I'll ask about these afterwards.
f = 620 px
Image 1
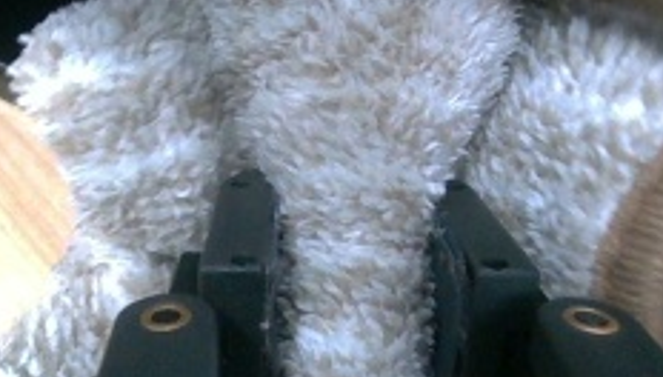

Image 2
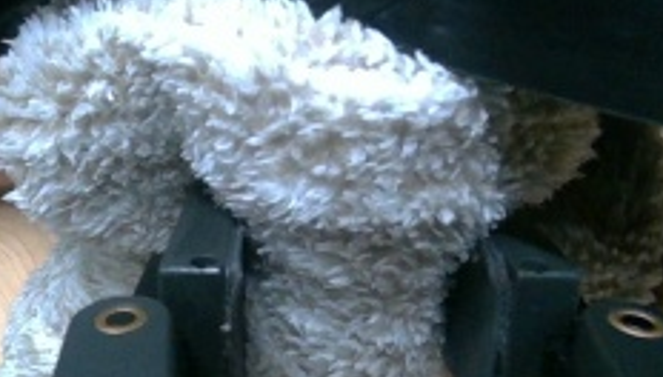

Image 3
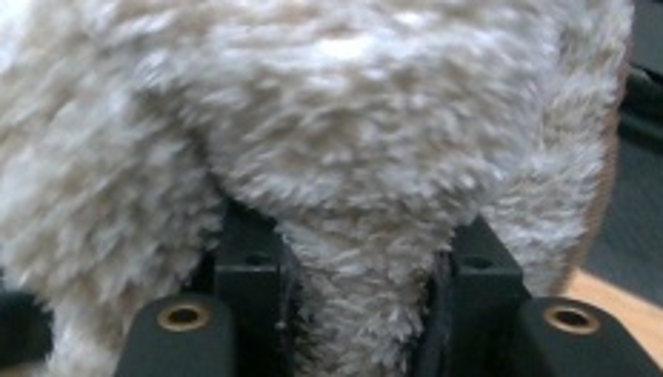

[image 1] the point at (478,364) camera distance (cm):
8.1
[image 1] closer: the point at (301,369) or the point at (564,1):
point at (301,369)
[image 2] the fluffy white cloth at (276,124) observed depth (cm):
8.3
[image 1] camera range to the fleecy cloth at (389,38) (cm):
10.2
